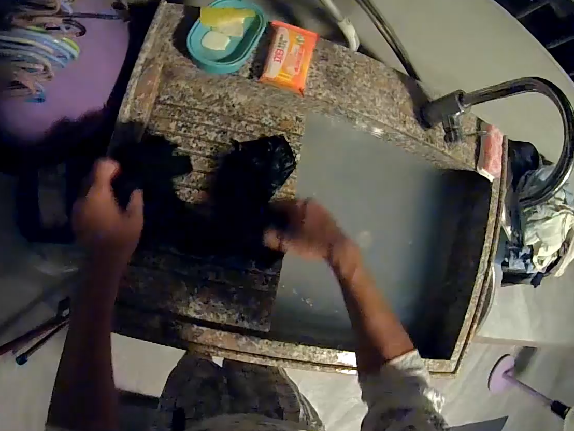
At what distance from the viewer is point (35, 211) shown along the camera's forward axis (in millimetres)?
494

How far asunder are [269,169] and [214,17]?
0.304 meters

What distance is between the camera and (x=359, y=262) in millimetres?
405

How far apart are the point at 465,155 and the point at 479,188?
17.9 cm

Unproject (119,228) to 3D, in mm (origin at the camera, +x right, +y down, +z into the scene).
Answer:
(-185, 12, 319)

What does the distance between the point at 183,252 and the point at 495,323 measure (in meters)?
1.404

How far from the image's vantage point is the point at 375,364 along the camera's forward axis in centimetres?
37.2

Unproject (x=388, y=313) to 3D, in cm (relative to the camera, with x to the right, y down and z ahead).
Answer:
(13.4, 12.2, 38.6)

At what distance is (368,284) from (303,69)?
0.358m

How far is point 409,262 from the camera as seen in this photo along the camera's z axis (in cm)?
75.0

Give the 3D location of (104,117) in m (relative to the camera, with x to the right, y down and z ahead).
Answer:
(-0.324, -0.190, 0.499)

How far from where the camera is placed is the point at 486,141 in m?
0.624

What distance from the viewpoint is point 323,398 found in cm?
151.8

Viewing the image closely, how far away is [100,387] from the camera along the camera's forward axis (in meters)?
0.275

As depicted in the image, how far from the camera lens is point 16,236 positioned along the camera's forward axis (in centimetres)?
47.4

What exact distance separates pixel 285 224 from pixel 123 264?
23.0 centimetres

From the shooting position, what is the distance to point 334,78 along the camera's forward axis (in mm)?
545
